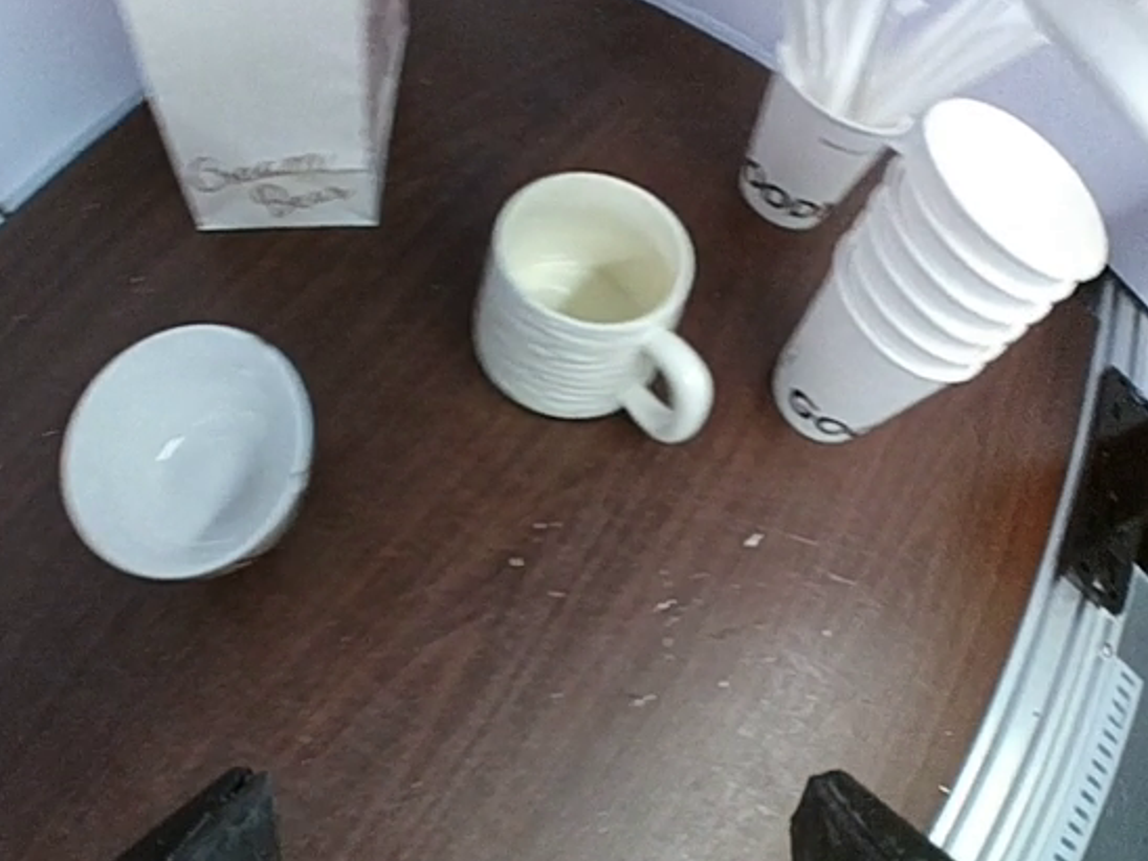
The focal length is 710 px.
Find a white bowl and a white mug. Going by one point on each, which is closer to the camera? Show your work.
White bowl: pixel (191, 432), depth ≈ 32.6 cm
White mug: pixel (591, 262), depth ≈ 38.9 cm
Comparison: 32.6 < 38.9
Closer to the camera: white bowl
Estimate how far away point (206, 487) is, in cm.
32.6
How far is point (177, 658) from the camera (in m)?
0.30
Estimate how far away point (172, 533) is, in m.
0.31
